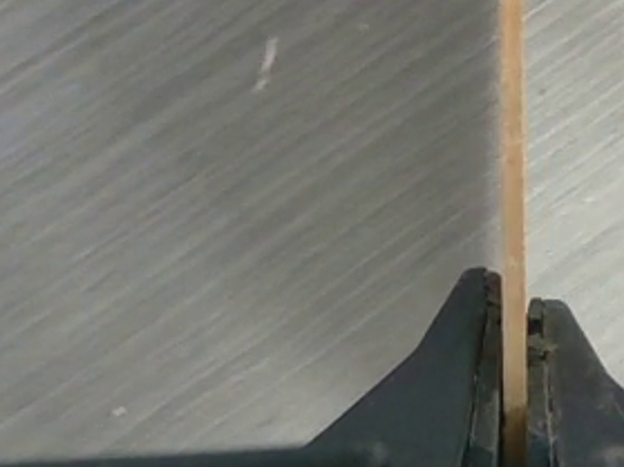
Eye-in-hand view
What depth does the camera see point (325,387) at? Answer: 0.432 m
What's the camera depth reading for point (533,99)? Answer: 0.399 m
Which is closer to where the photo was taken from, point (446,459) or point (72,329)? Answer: point (446,459)
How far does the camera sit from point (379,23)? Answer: 0.402 m
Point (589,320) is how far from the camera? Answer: 0.414 m
